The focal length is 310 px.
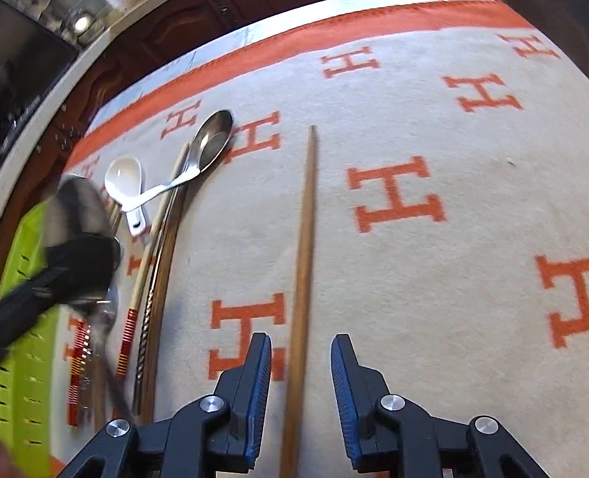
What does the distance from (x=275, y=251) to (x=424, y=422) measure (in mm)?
124

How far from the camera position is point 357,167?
181mm

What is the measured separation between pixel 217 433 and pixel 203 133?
0.232 metres

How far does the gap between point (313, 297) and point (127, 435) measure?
110 mm

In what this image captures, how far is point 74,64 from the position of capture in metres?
0.557

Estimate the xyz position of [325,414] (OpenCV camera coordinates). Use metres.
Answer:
(0.014, 0.079, 0.125)

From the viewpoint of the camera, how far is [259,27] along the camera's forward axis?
1.202ft

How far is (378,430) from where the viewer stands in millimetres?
69

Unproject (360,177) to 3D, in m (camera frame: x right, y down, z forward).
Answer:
(0.038, -0.036, 0.177)

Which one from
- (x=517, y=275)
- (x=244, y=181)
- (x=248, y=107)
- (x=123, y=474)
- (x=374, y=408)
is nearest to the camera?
(x=123, y=474)

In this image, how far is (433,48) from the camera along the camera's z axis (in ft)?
0.704

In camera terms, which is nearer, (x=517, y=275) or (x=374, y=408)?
(x=374, y=408)

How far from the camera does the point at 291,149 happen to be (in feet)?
0.685

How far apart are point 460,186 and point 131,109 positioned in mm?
434

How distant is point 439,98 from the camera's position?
18.5 centimetres

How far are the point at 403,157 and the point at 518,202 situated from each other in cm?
7.2

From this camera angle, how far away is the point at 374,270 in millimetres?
149

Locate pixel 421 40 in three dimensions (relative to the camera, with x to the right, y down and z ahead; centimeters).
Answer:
(11.2, -18.3, 22.5)

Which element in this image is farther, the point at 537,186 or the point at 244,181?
the point at 244,181

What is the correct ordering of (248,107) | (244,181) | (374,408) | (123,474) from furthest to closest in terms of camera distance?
(248,107), (244,181), (374,408), (123,474)

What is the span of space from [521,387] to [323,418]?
0.091 metres

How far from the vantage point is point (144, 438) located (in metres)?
0.063

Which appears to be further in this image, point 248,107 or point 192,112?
point 192,112
